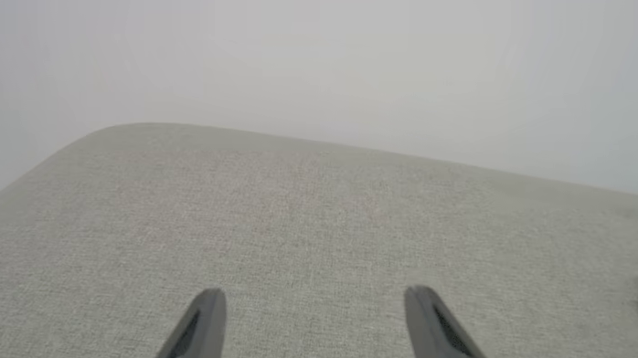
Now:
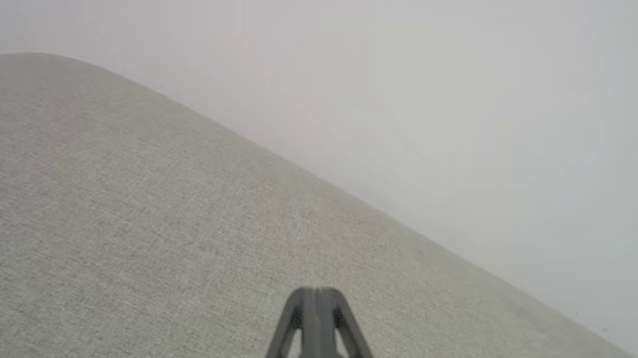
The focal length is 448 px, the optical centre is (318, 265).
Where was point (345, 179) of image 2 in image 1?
[402, 144]
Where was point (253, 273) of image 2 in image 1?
[348, 252]
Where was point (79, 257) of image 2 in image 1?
[198, 282]
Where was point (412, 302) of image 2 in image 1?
[509, 235]
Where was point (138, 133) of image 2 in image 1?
[207, 166]
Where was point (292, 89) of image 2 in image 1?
[325, 78]
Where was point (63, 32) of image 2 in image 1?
[113, 105]
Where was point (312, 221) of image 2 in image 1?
[385, 190]
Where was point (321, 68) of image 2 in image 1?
[345, 48]
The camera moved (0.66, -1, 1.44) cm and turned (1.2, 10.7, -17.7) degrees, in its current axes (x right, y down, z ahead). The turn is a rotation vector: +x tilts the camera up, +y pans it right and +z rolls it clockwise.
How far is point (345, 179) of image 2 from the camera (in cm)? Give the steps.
In image 1: (402, 144)
Lens distortion: small
Corrected for the turn = (402, 144) rotated by (-1.2, -10.7, 17.7) degrees = (349, 174)
Parallax in y = 174 - 179 = -5 px, too small to triangulate
Depth ≈ 68.4 cm
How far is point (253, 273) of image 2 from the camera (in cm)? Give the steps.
In image 1: (348, 252)
Lens distortion: small
Corrected for the turn = (348, 252) rotated by (-1.2, -10.7, 17.7) degrees = (266, 258)
Parallax in y = 258 - 273 = -15 px
Pixels from centre = 258 - 265 = -7 px
Depth = (focal length * move down - pixels from centre * move ahead) / parallax = (448 * (-1) - (-7) * 1.44) / (-15) = (-448 - (-10.08)) / (-15) = -437.92 / (-15) = 29.2 cm
